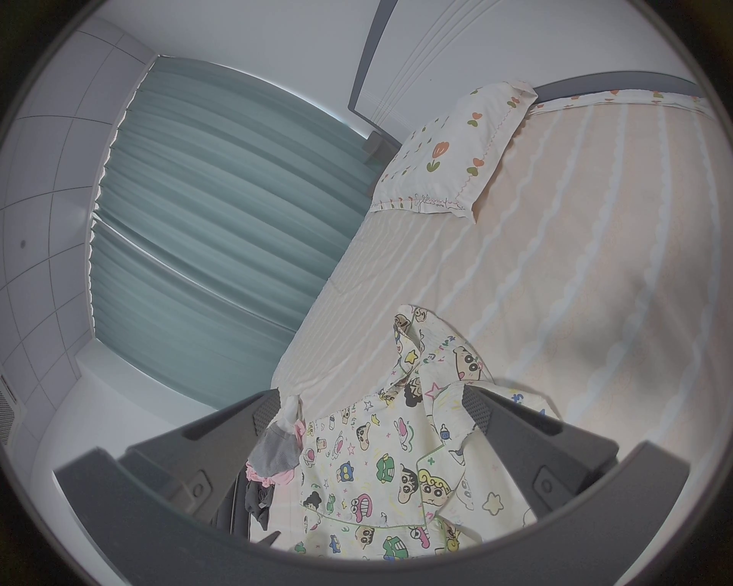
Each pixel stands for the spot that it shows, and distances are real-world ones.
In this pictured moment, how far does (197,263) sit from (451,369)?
183.0 cm

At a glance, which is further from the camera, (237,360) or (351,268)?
(237,360)

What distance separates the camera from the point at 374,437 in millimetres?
289

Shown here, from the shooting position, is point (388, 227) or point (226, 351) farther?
point (226, 351)

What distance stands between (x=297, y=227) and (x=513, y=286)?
1432 millimetres

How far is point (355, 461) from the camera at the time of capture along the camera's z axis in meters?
0.296

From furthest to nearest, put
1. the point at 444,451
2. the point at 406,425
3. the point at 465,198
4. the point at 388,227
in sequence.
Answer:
the point at 388,227
the point at 465,198
the point at 406,425
the point at 444,451

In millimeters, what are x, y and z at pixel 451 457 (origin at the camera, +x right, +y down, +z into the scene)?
(90, 174, 162)

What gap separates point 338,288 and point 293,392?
528 mm

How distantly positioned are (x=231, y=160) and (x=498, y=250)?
65.36 inches

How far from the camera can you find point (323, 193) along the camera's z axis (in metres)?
1.326

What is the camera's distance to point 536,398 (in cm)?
13.5

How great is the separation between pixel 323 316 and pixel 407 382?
2.365 ft

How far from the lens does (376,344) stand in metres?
0.429

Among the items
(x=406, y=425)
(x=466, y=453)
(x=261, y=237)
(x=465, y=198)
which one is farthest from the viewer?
(x=261, y=237)

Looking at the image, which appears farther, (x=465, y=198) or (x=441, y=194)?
(x=441, y=194)

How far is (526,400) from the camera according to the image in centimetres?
14.0

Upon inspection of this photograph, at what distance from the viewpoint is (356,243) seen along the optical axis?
1.032 metres

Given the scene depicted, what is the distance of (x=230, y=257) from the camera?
4.368ft

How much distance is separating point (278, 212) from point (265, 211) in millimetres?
94

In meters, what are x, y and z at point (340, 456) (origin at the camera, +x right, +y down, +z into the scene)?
(-0.053, 0.335, 0.335)

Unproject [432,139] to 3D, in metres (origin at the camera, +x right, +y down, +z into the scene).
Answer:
(0.180, -0.421, 0.439)

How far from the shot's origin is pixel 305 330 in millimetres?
1161
